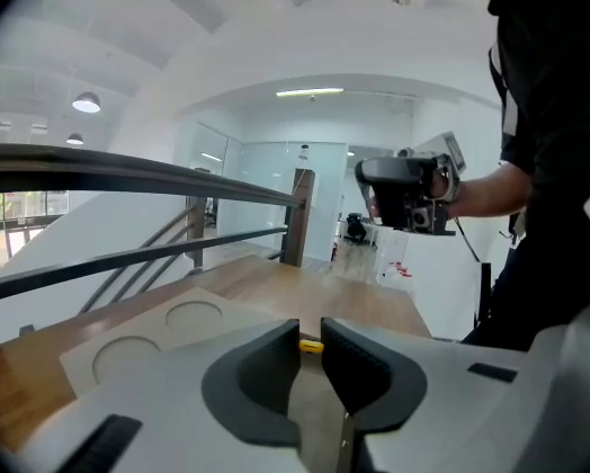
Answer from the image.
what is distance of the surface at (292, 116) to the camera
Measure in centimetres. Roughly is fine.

Close to 325 centimetres.

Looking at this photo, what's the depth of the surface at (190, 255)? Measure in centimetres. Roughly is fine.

That's 202 centimetres.

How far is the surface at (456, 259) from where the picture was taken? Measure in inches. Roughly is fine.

The depth is 42 inches.

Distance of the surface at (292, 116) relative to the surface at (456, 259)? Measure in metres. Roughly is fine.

About 3.83 metres apart.

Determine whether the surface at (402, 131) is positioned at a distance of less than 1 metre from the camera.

No.

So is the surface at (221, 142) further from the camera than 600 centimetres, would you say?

No.

